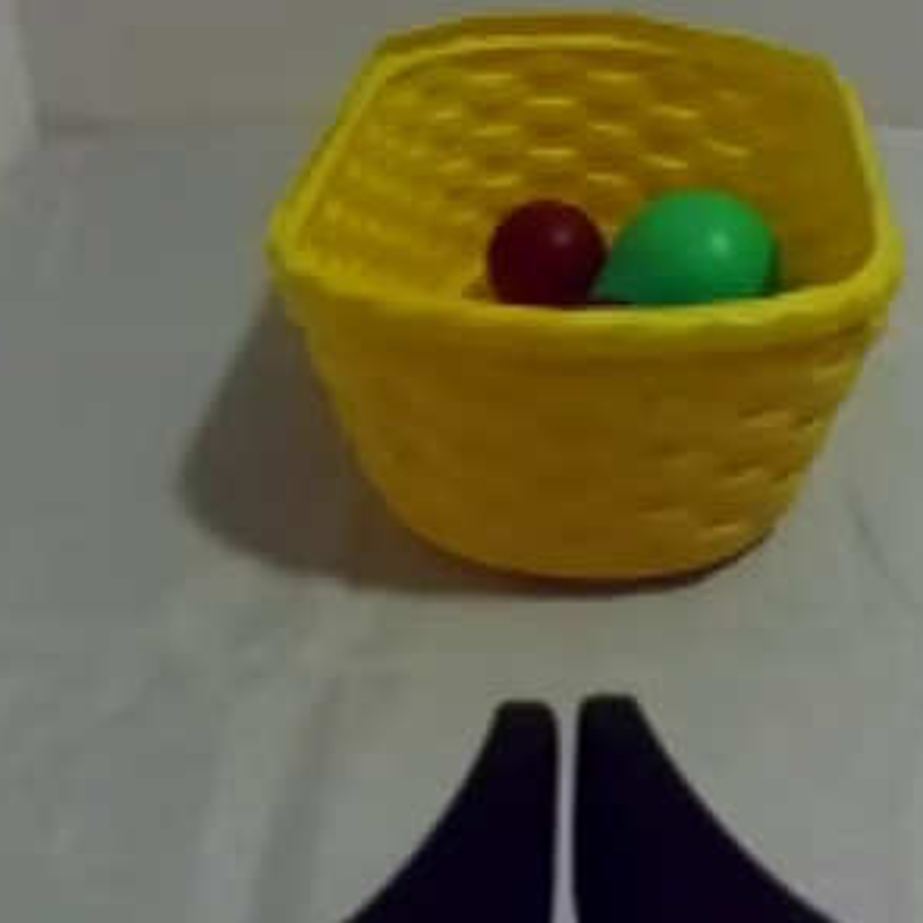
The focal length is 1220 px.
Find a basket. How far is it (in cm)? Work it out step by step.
Pixel: (585, 441)
Endpoints: (284, 298), (890, 298)
Apparent size = 890 - 284 = 606 px
Physical size ~ 16.8 cm
Distance = focal length * physical size / apparent size = 1220 * 16.8 / 606 = 33.8 cm
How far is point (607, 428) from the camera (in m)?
0.331
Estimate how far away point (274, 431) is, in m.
0.454
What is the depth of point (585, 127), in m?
0.510
